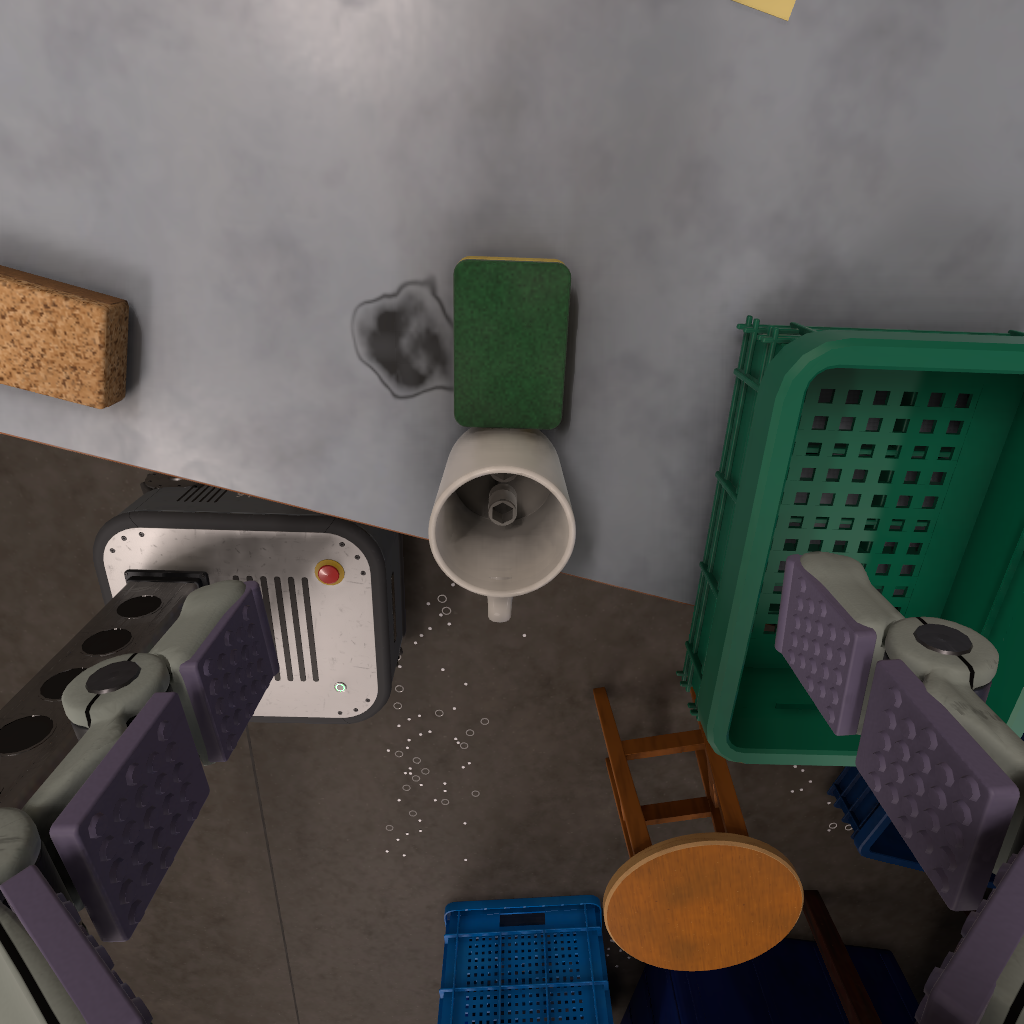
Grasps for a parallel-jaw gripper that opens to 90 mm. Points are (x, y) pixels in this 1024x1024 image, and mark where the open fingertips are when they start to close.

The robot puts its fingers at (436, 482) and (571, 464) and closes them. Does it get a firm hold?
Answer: Yes

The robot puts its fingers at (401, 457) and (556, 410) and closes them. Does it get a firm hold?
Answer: No

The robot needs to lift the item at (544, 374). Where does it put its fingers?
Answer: [[433, 462], [586, 498]]

